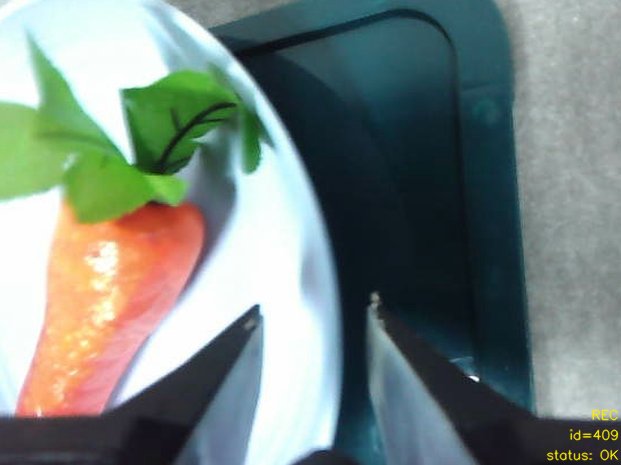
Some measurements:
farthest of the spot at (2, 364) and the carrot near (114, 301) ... The spot at (2, 364).
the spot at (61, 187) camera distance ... 106 mm.
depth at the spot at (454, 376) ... 93 mm.
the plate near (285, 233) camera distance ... 144 mm.
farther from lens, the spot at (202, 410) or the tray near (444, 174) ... The tray near (444, 174).
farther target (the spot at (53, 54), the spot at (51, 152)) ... The spot at (53, 54).
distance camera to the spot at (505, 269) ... 122 mm.
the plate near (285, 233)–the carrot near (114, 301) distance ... 50 mm.
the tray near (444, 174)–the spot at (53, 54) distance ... 130 mm.
